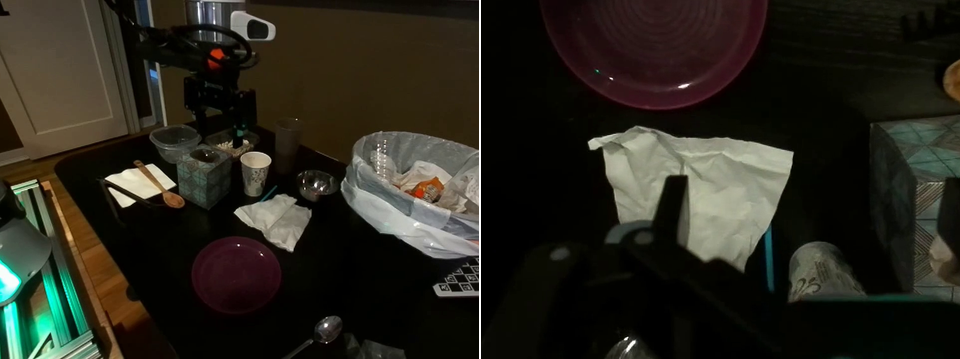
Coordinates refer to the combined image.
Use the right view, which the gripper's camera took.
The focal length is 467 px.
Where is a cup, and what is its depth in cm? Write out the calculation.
Location: (819, 271)
Opposite edges: (788, 272), (851, 269)
Size in pixels = √((851 − 788)² + (272 − 269)²) = 63 px
Actual size ≈ 6.0 cm
Distance = focal length × actual size / size in pixels = 467 × 6.0 / 63 = 44.5 cm
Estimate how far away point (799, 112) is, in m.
0.431
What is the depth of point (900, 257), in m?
0.357
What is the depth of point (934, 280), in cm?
32.7
